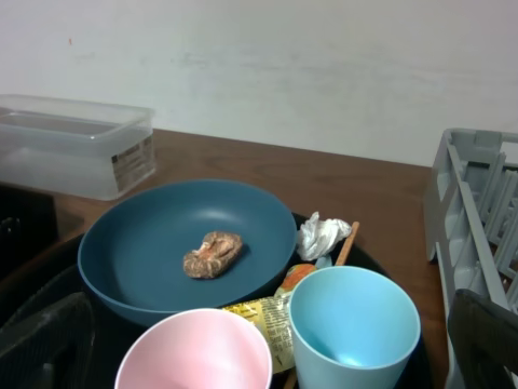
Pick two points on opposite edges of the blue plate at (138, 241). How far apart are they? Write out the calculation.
Actual size ≈ 19.5 cm
Edge pixels: (82, 276), (292, 219)
Size in the image = √((292 − 82)² + (276 − 219)²) = 218 px
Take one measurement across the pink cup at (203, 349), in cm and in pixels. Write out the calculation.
Actual size ≈ 7.3 cm
Edge pixels: (131, 349), (268, 349)
Size in the image = 268 − 131 = 137 px
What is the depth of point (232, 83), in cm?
63.6
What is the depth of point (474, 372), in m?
0.08
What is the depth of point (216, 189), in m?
0.42
